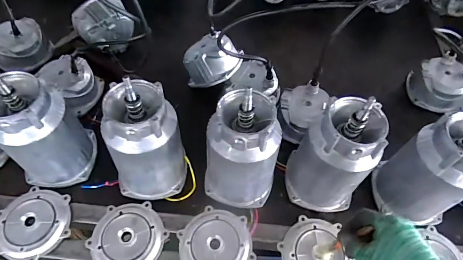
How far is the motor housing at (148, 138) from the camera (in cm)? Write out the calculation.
Opposite edges: (127, 77), (154, 199)
Physical size ~ 21.5 cm
Apparent size = sqrt((154 - 127)**2 + (199 - 77)**2) = 125 px
Focal length ~ 320 px
Depth = focal length * physical size / apparent size = 320 * 21.5 / 125 = 55.0 cm
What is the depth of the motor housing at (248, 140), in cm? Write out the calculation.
Opposite edges: (245, 88), (241, 208)
Physical size ~ 20.4 cm
Apparent size = sqrt((245 - 241)**2 + (208 - 88)**2) = 120 px
Depth = focal length * physical size / apparent size = 320 * 20.4 / 120 = 54.4 cm
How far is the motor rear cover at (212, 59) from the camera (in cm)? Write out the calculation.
Opposite edges: (189, 80), (238, 52)
Physical size ~ 12.9 cm
Apparent size = sqrt((238 - 189)**2 + (80 - 52)**2) = 56 px
Depth = focal length * physical size / apparent size = 320 * 12.9 / 56 = 73.7 cm
